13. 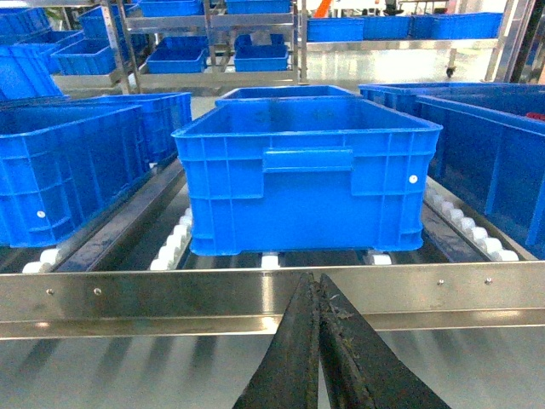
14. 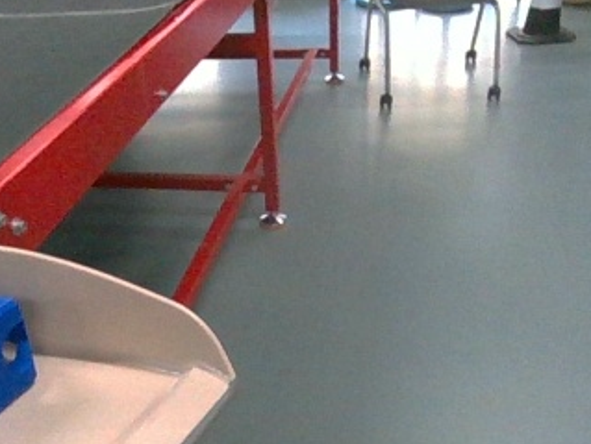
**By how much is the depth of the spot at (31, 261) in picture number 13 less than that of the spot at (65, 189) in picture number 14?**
397 millimetres.

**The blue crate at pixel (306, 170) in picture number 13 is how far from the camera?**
389 millimetres.

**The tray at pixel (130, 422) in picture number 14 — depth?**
301 millimetres.

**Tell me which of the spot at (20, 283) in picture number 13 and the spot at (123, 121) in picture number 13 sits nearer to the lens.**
The spot at (20, 283) in picture number 13.

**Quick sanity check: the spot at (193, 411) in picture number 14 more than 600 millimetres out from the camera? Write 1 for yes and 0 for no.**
0

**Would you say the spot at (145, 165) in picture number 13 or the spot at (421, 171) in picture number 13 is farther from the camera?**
The spot at (145, 165) in picture number 13.

